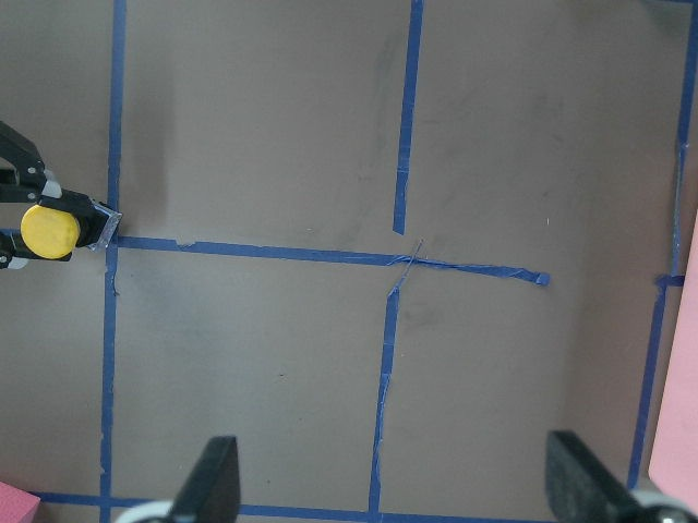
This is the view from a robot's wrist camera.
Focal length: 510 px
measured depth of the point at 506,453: 0.455 meters
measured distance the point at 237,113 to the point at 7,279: 0.243 meters
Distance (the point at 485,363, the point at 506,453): 0.087 meters
